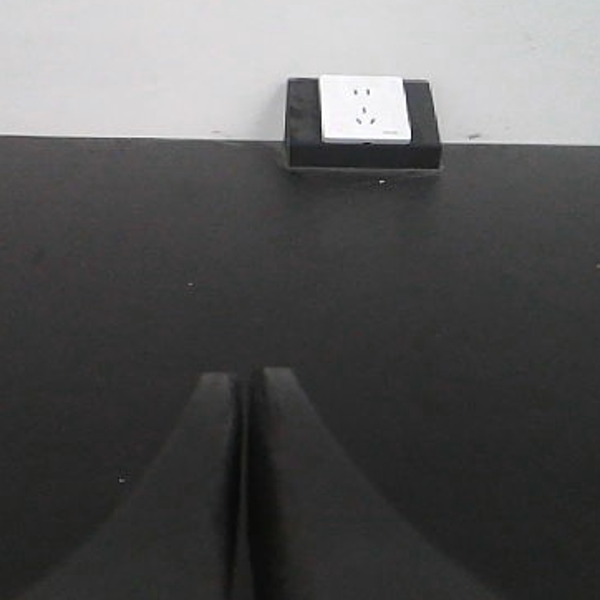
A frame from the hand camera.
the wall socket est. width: 3.4 inches.
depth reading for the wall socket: 31.7 inches.
